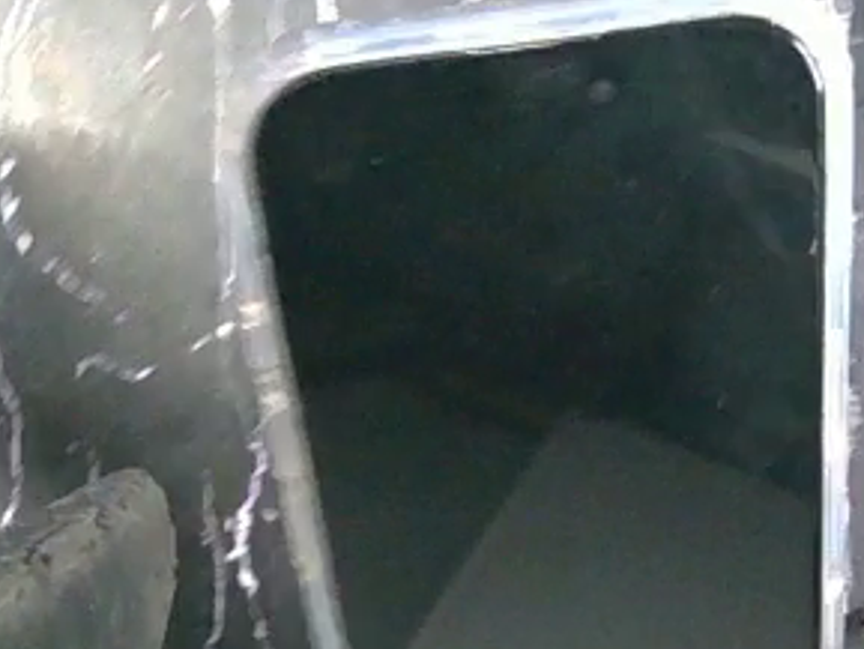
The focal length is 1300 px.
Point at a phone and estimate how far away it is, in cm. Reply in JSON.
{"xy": [539, 219], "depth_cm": 15.2}
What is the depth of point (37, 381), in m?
0.210
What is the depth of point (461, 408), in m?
0.161
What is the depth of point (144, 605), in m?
0.142
